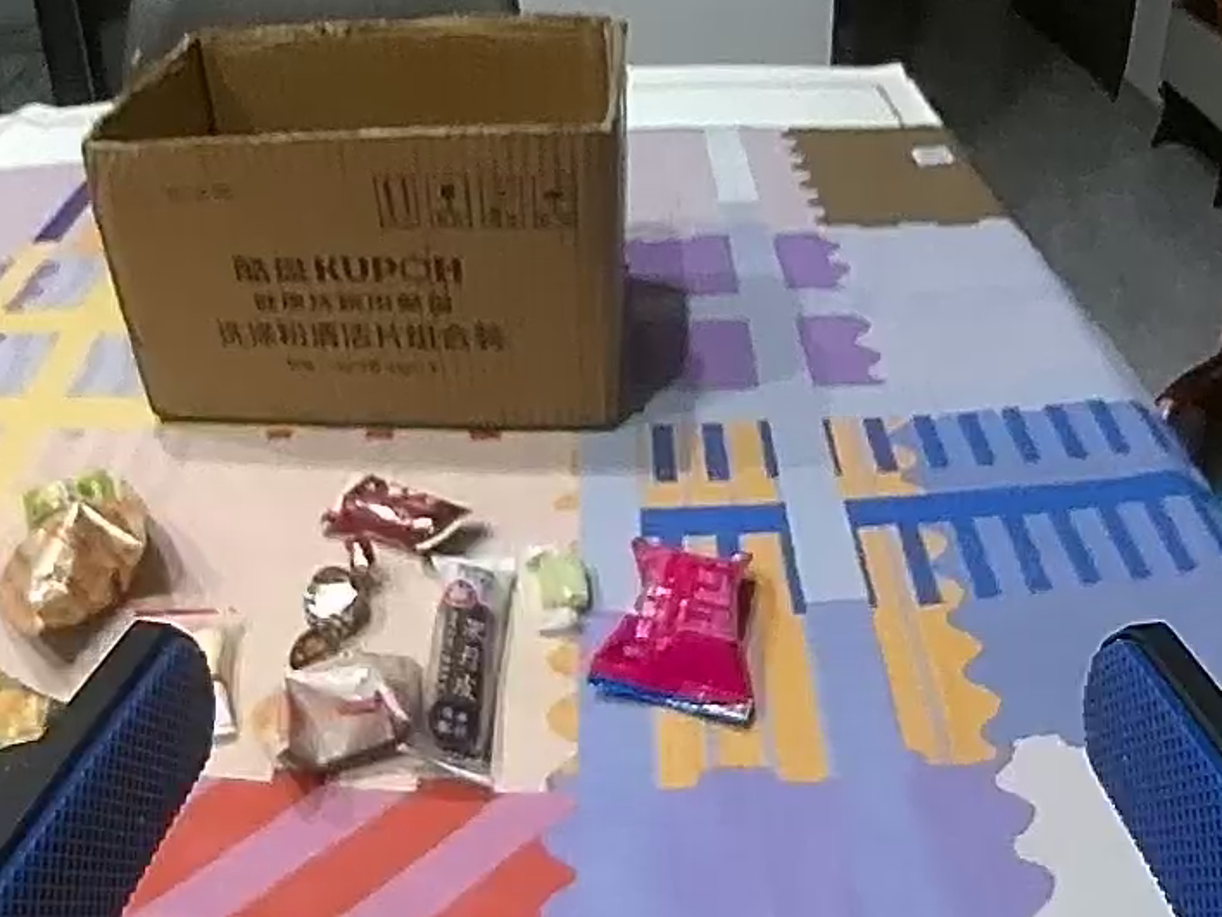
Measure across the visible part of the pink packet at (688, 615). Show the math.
Physical span ≈ 5.8 cm
Edges: (665, 709), (704, 553)
Apparent span = √((704 - 665)² + (709 - 553)²) = 161 px
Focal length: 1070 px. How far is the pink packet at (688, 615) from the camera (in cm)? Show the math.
Depth = focal length × physical span / apparent span = 1070 × 5.8 / 161 = 38.5 cm
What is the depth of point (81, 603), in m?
0.37
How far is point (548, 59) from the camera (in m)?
0.54
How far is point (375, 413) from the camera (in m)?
0.48
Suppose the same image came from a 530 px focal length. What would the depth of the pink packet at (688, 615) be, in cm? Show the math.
Depth = focal length × physical span / apparent span = 530 × 5.8 / 161 = 19.1 cm
